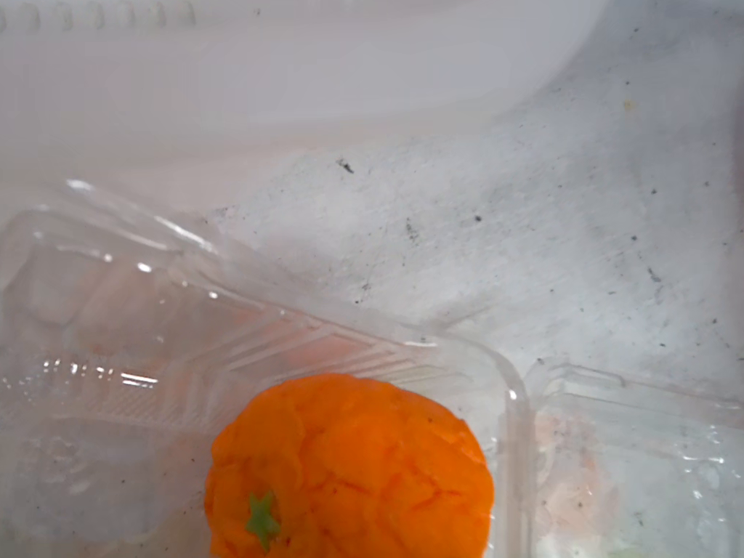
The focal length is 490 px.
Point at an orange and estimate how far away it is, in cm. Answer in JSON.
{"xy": [346, 524], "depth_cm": 9.4}
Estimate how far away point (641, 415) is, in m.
0.173
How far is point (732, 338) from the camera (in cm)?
18.5
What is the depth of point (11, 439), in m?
0.134
